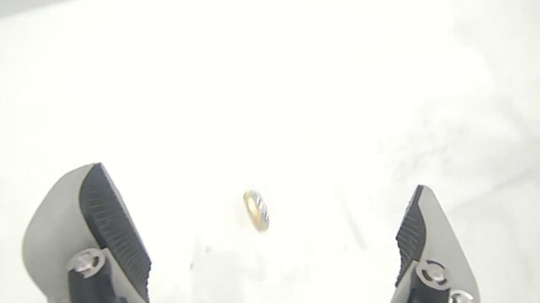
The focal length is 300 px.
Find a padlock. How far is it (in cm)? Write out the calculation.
Location: (256, 208)
Opposite edges: (248, 189), (266, 229)
Span in pixels = √((266 - 248)² + (229 - 189)²) = 44 px
True span ≈ 4.9 cm
Depth = focal length · true span / span in pixels = 300 · 4.9 / 44 = 33.4 cm
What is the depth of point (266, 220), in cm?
32.8
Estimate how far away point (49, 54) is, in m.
0.33
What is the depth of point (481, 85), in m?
0.43
